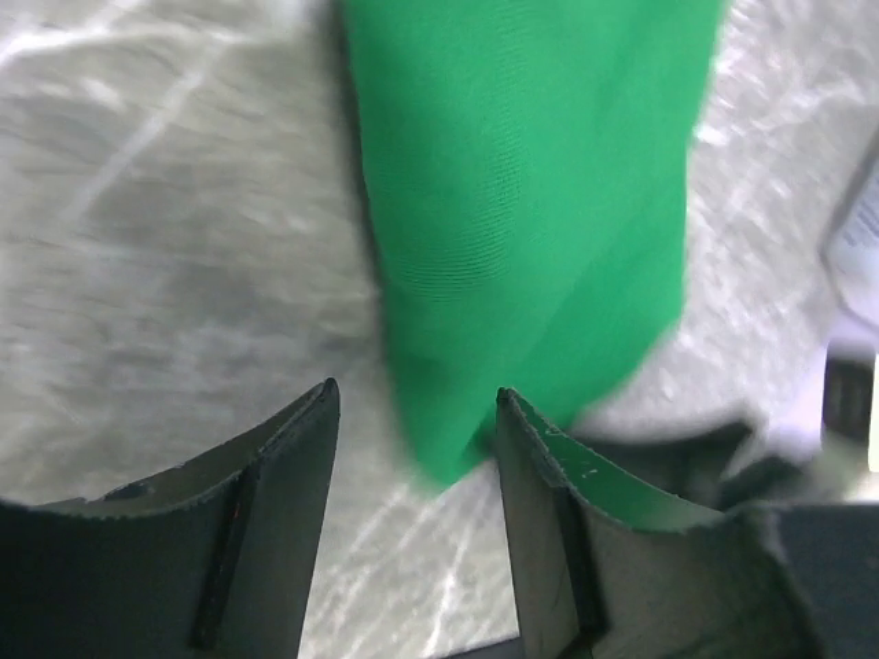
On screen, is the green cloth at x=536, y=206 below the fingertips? No.
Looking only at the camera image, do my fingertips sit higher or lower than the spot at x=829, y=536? Higher.
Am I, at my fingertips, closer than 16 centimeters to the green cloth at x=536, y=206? Yes.
